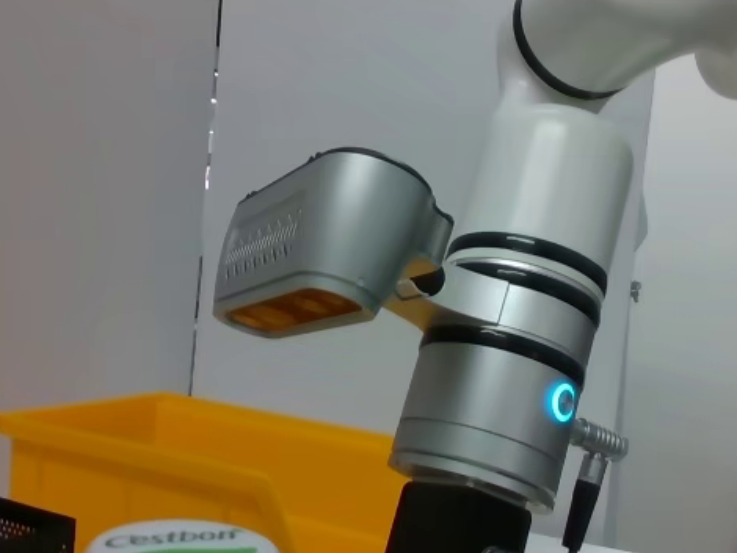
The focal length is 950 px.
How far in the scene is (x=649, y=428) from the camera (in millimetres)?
2572

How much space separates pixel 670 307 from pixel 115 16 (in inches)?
81.02

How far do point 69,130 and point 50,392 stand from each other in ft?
0.657

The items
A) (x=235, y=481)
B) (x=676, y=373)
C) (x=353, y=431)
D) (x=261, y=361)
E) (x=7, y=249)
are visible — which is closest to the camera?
(x=235, y=481)

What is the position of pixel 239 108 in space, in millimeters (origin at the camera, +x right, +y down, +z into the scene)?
(-126, -163, 935)

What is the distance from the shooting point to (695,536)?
2.549 meters

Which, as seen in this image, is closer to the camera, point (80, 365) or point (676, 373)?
point (80, 365)

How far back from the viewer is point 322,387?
916 millimetres

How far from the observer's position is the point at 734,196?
250.6 centimetres

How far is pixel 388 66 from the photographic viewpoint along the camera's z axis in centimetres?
89.8

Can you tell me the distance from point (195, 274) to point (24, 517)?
0.550m

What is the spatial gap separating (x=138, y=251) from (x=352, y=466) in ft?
1.150

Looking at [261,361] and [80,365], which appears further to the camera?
[261,361]

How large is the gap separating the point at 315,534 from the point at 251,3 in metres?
0.554

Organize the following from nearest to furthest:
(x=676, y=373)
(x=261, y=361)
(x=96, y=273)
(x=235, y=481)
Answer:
1. (x=235, y=481)
2. (x=96, y=273)
3. (x=261, y=361)
4. (x=676, y=373)

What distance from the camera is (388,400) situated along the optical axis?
35.43 inches

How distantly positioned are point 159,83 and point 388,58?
21.1cm

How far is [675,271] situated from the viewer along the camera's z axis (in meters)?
2.545

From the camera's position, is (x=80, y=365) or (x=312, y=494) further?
(x=80, y=365)

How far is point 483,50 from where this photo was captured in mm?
877

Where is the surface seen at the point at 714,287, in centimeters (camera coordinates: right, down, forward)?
(89.7, 3.0, 252.3)

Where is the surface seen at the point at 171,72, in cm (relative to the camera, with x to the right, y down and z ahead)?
(-17.6, -18.2, 86.4)

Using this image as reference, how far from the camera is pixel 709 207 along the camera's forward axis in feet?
8.274
